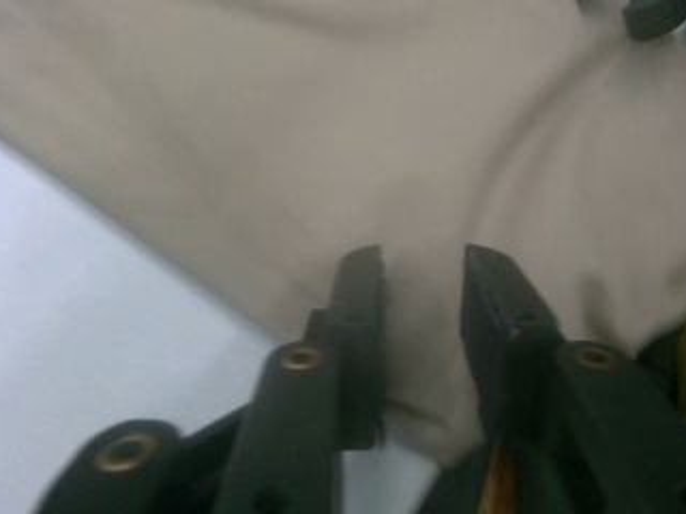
1. Depth of the surface at (x=427, y=378) from the viewer in cm? Just the number.
9.9
2. Next, the distance between the surface at (x=361, y=127) and the surface at (x=637, y=138). Report lengths in cm. Just the number.
8.2
3. Find the distance between the surface at (x=211, y=88) and the camera. Report lengths in cm. Just the number.
12.7
4. Which of these is closer to the viewer: the surface at (x=549, y=405) or the surface at (x=406, y=46)?
surface at (x=549, y=405)
5. So how far away from us is the surface at (x=361, y=127) in this picture in cm? Just the number.
12.7
6. Please estimate how far the surface at (x=211, y=88) lies from the surface at (x=427, y=378). Report lengths in cm. Just the number.
9.3
7. what is distance between the surface at (x=549, y=405) and the surface at (x=406, y=46)
Report lengths in cm. Just the number.
11.6
8. Camera-to-surface at (x=637, y=138) range in cm? Just the number.
13.1
